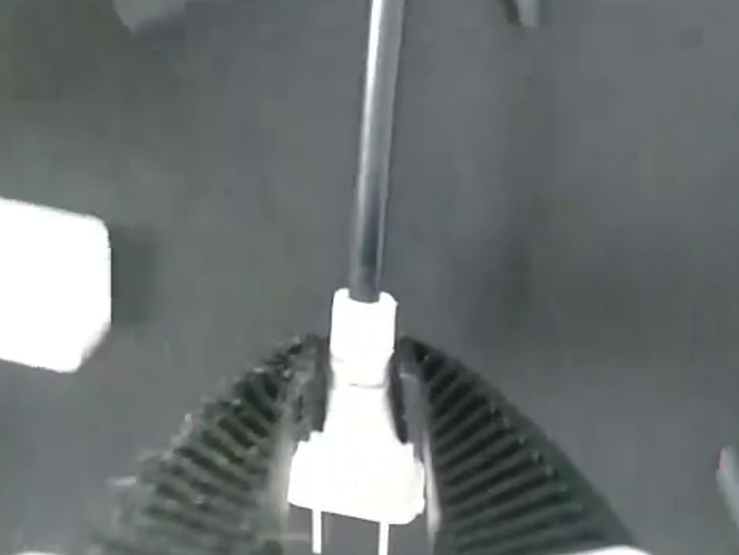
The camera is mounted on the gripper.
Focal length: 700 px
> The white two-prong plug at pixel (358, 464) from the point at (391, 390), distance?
0.015 m
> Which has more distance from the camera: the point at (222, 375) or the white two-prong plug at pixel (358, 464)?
The point at (222, 375)
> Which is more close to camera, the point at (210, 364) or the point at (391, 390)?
The point at (391, 390)
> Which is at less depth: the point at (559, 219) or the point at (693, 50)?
The point at (693, 50)
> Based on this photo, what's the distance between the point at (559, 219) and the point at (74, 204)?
0.115 m
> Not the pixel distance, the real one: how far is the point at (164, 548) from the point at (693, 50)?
0.131 m
